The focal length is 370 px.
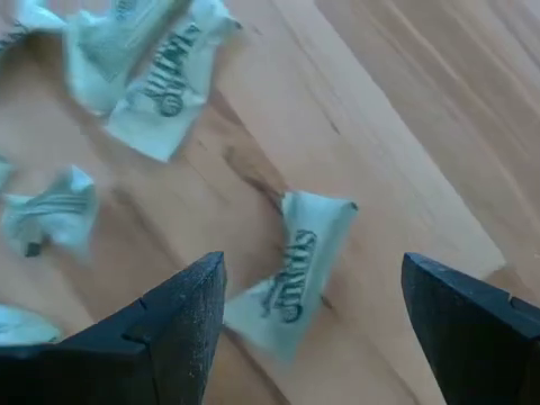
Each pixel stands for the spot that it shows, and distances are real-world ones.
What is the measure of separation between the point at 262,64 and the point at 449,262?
92 millimetres

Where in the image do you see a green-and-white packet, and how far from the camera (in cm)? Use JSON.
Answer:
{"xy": [289, 276], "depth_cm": 11.7}

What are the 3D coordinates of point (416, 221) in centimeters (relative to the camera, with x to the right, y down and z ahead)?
(4.9, 0.6, 12.0)

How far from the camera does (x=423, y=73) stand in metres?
0.12

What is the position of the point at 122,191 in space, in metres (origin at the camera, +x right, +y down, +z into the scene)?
(-0.054, -0.004, 0.136)

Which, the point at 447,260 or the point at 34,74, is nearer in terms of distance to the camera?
the point at 447,260

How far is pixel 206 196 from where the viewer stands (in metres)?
0.13

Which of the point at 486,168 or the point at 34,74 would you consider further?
the point at 34,74

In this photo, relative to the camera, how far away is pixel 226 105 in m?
0.13

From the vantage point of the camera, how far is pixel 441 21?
0.385ft

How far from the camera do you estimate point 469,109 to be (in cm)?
11.6

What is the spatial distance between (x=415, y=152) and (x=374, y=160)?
0.54 inches

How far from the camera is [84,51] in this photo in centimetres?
13.2

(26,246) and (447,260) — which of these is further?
(26,246)

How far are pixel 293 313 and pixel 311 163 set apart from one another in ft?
0.17

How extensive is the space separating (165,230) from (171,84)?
5.1 cm

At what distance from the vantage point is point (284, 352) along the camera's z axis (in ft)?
0.42

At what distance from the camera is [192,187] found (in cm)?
13.2
